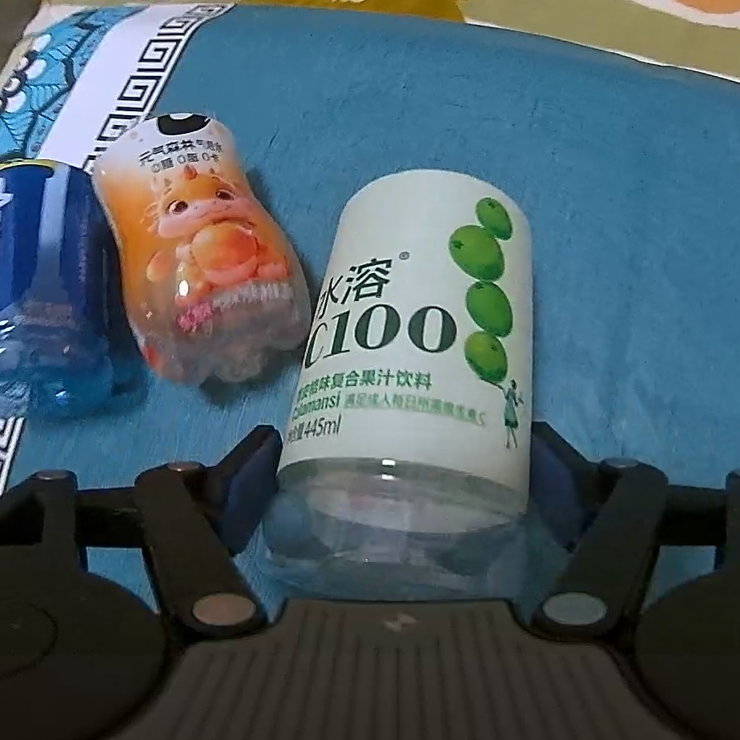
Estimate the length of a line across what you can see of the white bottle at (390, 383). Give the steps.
Real size: about 5.0 cm
Opposite edges: (300, 376), (530, 396)
Size in the image = sqrt((530 - 300)^2 + (396 - 376)^2) = 231 px
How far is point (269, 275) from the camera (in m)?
0.172
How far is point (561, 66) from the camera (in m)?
0.245
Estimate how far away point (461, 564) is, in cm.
10.7
